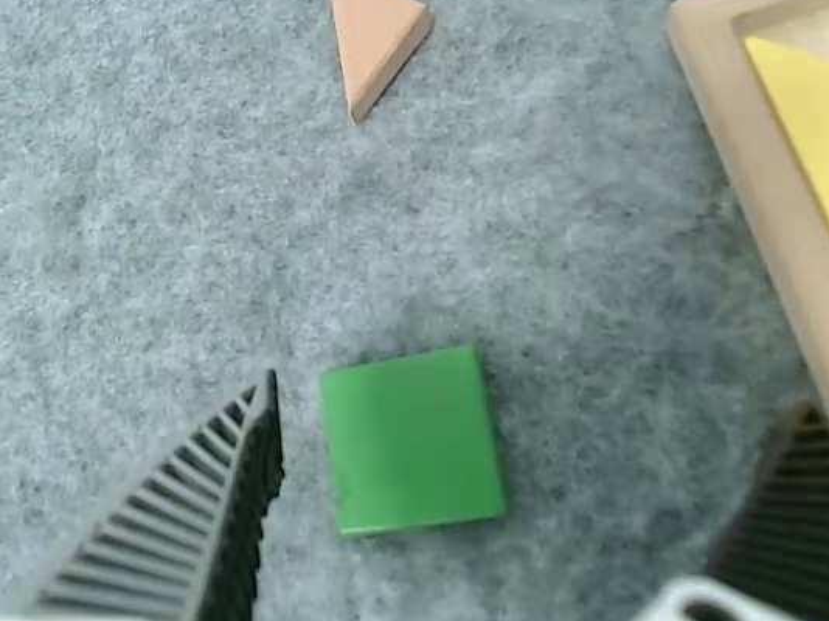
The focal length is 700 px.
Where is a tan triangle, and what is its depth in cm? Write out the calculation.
Pixel: (374, 25)
Edges: (337, 44), (429, 30)
Apparent size = √((429 - 337)² + (44 - 30)²) = 93 px
True size ≈ 2.4 cm
Distance = focal length · true size / apparent size = 700 · 2.4 / 93 = 18.1 cm
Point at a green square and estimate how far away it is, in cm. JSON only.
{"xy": [415, 441], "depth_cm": 14.5}
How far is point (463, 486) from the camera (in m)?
0.140
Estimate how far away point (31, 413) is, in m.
0.184
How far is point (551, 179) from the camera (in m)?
0.159
